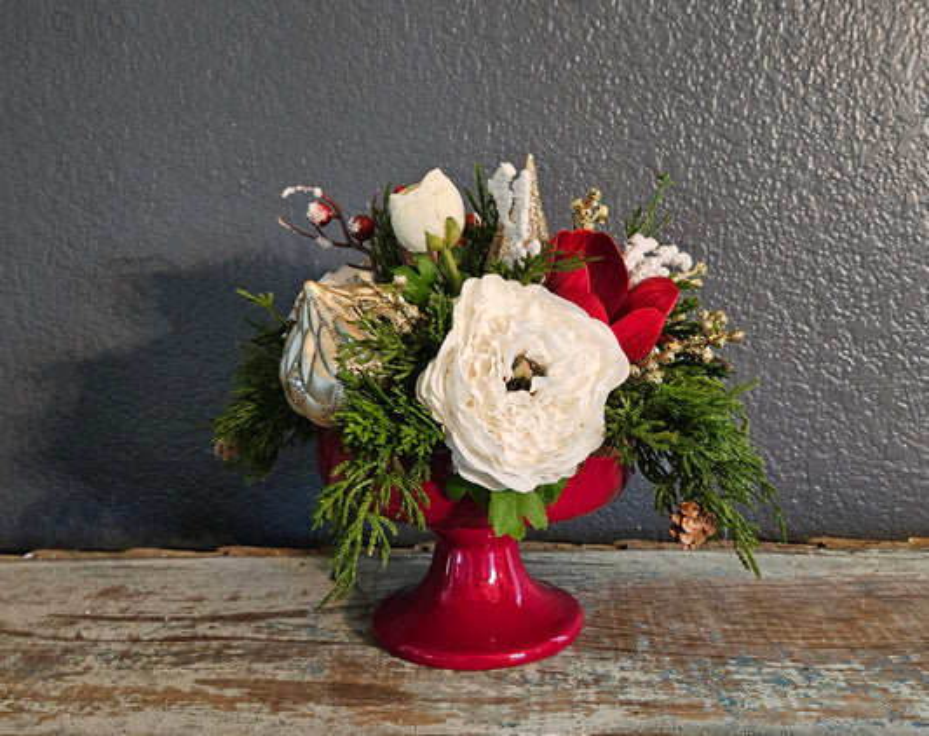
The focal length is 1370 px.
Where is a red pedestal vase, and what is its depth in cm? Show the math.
Pixel: (480, 578)
Edges: (372, 626), (626, 480)
Size in pixels = √((626 - 372)² + (626 - 480)²) = 293 px
True size ≈ 16.2 cm
Distance from the camera = focal length × true size / size in pixels = 1370 × 16.2 / 293 = 75.7 cm
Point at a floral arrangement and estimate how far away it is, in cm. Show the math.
Pixel: (497, 367)
Edges: (241, 346), (748, 388)
Size in pixels = √((748 - 241)² + (388 - 346)²) = 509 px
True size ≈ 25.8 cm
Distance from the camera = focal length × true size / size in pixels = 1370 × 25.8 / 509 = 69.4 cm
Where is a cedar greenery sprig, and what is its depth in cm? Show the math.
Pixel: (694, 449)
Edges: (635, 381), (785, 536)
Size in pixels = √((785 - 635)² + (536 - 381)²) = 216 px
True size ≈ 11.0 cm
Distance from the camera = focal length × true size / size in pixels = 1370 × 11.0 / 216 = 69.8 cm
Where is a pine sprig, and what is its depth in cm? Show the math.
Pixel: (380, 440)
Edges: (342, 593), (436, 293)
Size in pixels = √((436 - 342)² + (593 - 293)²) = 314 px
True size ≈ 15.6 cm
Distance from the camera = focal length × true size / size in pixels = 1370 × 15.6 / 314 = 68.1 cm
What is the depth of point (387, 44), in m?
0.932
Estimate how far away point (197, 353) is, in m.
0.960
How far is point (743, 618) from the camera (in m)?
0.787
